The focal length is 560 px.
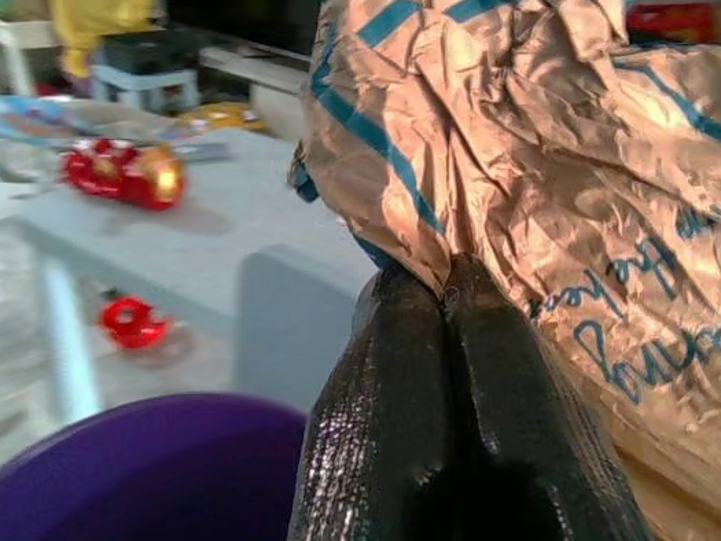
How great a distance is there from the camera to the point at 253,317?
0.534 metres

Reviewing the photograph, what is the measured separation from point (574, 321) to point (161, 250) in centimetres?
75.3

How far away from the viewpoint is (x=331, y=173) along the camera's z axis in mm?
99

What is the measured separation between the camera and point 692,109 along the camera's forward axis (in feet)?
0.423

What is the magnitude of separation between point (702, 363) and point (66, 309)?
97.9cm

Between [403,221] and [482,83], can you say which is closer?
[403,221]

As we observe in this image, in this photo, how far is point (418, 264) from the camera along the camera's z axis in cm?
8.6

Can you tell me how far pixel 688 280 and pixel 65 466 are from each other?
37.6 centimetres

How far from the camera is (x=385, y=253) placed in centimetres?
9.0

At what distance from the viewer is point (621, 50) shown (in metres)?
0.127

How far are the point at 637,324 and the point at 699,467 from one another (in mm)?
29

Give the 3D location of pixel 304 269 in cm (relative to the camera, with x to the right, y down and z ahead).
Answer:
(-4.8, -0.1, 48.0)

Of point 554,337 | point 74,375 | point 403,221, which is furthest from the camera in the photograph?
point 74,375

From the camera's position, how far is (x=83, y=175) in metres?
0.849

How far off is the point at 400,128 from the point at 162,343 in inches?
49.24

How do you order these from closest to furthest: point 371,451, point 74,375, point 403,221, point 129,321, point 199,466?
1. point 371,451
2. point 403,221
3. point 199,466
4. point 74,375
5. point 129,321

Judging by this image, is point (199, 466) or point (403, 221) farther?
point (199, 466)

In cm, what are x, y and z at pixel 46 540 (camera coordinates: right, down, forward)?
(-19.7, 16.9, 36.6)

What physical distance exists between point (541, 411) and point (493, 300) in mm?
19

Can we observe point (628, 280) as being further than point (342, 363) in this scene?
Yes

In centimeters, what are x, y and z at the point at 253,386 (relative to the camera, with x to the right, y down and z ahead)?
(-10.6, 11.5, 56.5)

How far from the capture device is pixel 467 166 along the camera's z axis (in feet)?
0.353

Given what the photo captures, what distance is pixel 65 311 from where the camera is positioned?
92.7 cm
